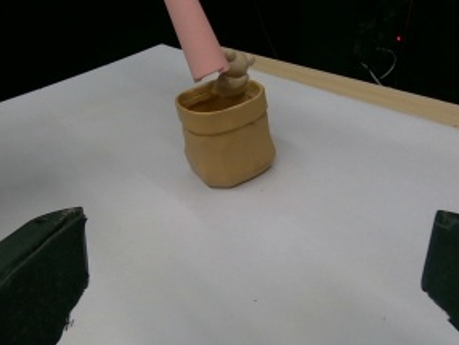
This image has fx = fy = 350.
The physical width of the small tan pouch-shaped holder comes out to seven centimetres.
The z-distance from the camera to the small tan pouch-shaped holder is twenty-nine centimetres.
